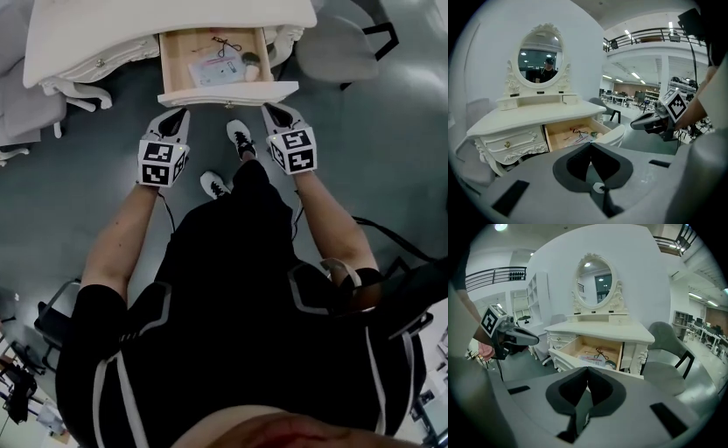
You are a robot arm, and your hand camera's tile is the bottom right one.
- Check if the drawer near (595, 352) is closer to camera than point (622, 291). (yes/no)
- Yes
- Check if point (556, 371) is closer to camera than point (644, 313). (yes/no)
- No
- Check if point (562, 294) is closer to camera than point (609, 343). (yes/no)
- No
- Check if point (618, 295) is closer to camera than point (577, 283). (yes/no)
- Yes
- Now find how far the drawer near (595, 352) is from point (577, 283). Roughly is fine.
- 0.86 m
